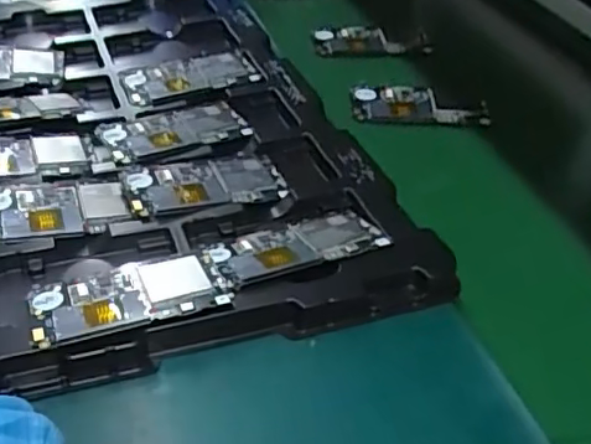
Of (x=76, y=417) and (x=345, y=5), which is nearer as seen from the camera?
(x=76, y=417)

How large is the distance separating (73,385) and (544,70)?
1.956 feet

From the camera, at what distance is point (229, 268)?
460mm

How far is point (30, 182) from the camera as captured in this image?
52.2cm

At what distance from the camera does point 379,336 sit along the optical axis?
17.73 inches

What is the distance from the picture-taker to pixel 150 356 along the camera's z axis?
0.422 m

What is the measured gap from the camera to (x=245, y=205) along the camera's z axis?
1.726ft

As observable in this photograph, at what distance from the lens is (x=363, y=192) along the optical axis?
54.7 cm

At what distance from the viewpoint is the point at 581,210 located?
2.547 ft

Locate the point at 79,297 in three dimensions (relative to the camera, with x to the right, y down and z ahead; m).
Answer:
(-0.138, 0.048, 0.429)

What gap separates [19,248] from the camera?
1.526 feet

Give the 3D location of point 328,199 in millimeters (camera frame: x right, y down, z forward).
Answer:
(23, -16, 538)

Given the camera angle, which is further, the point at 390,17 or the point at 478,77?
the point at 390,17

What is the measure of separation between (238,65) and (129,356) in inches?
14.39

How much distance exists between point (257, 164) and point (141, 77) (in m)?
0.169

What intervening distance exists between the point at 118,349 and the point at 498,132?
55.3 centimetres

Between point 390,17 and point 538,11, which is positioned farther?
point 390,17

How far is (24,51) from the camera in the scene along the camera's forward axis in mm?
697

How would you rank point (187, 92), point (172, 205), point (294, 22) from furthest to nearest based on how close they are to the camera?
1. point (294, 22)
2. point (187, 92)
3. point (172, 205)

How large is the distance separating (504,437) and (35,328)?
277 millimetres

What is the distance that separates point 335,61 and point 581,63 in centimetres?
24.1

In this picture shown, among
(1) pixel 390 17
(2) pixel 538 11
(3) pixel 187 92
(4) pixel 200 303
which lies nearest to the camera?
(4) pixel 200 303

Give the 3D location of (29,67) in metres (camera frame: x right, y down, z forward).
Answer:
(-0.269, -0.155, 0.682)
